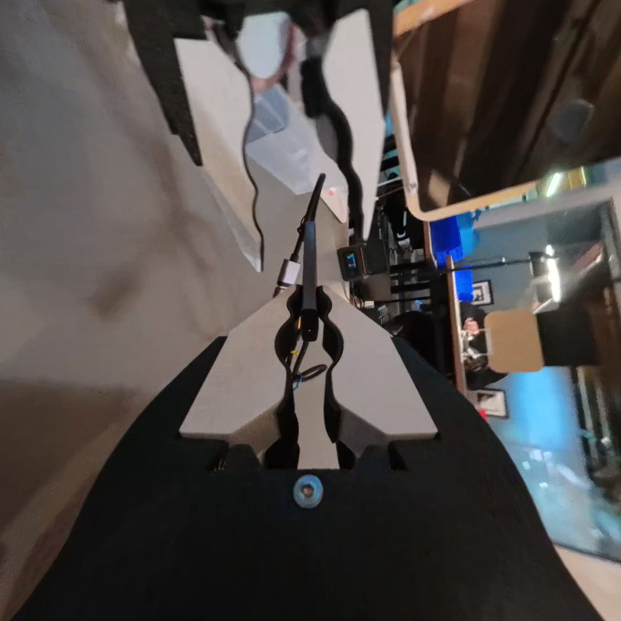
<question>Distance of the surface at 51,344 from camera < 7 cm? (Y/N)</question>
<answer>N.</answer>
<question>How far apart are the lit display at 353,265 and the hub at 309,255 in real space, point to point (centimeters)?</question>
<answer>42.3 cm.</answer>
<question>Estimate depth: the hub at 309,255. [centimeters]</question>
<answer>15.5 cm.</answer>
<question>Is it the lit display at 353,265 or the surface at 370,208 that's closer to the camera?</question>
<answer>The surface at 370,208.</answer>
<question>Please give distance of the surface at 51,344 from the surface at 380,89. [centimeters]</question>
<answer>24.5 cm.</answer>
<question>how far between the surface at 370,208 and the surface at 64,97
[centimeters]</question>
<answer>23.8 cm.</answer>
<question>Going by depth from the camera, is the surface at 380,89 the nearer one relative to the surface at 597,81? (Y/N)</question>
<answer>Y.</answer>
<question>Of the surface at 78,509 and the surface at 380,376, which sits deeper in the scene?</question>
<answer>The surface at 78,509.</answer>
